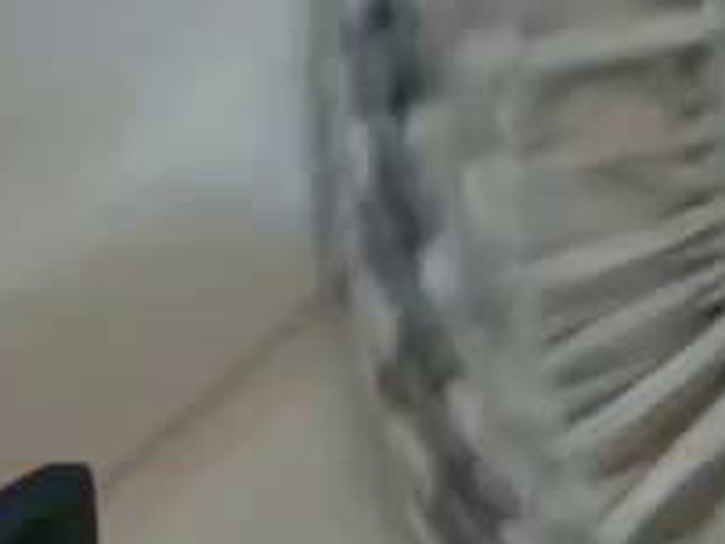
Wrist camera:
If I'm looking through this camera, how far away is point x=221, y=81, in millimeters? approximately 168 mm
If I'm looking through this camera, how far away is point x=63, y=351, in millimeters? approximately 167 mm
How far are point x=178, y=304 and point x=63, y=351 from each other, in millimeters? approximately 18 mm
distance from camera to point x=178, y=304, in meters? approximately 0.171 m
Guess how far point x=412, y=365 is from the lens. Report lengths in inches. approximately 7.2 in
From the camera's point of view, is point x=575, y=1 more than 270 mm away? no
